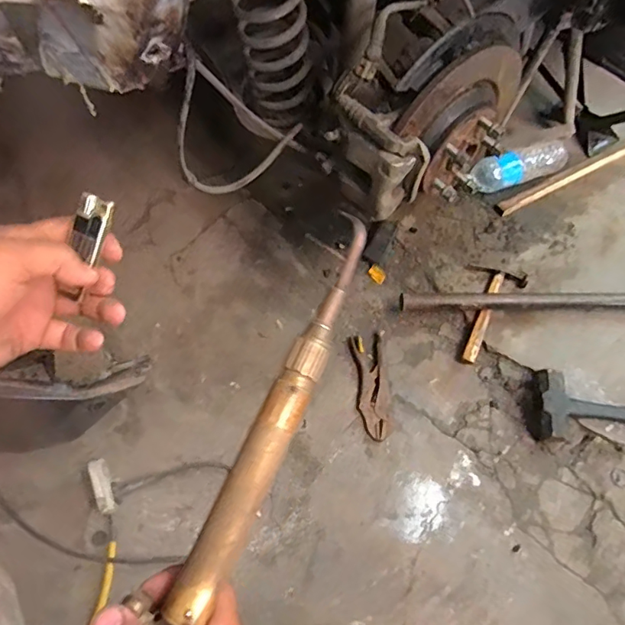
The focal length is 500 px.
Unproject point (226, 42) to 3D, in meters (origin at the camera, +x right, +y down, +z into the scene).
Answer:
(-0.159, -0.499, 0.915)

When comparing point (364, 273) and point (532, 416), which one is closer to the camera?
point (532, 416)

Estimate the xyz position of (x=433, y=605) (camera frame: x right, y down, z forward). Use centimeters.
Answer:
(18.2, 44.1, 74.5)

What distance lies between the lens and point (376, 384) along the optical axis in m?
0.902

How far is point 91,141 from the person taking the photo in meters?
1.063

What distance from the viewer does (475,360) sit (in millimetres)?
956

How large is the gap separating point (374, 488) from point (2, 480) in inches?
23.14

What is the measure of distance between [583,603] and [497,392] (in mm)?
351

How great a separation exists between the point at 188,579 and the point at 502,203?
1.050 meters

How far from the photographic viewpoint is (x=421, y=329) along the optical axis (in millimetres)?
995

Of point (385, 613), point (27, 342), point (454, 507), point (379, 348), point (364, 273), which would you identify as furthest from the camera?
point (364, 273)

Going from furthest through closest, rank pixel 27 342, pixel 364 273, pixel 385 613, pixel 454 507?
pixel 364 273 → pixel 454 507 → pixel 385 613 → pixel 27 342

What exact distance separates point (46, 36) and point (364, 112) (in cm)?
39.6

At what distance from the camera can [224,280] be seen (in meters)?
1.000

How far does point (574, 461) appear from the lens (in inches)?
34.51

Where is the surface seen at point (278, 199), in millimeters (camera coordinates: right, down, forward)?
(-76, -253, 1113)

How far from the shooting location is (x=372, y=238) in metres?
1.055

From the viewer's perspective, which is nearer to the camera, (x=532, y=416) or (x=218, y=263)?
(x=532, y=416)

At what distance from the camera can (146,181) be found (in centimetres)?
108.3

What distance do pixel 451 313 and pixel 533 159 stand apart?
0.419 metres

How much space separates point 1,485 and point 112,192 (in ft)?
1.954

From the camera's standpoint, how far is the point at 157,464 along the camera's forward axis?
830 mm
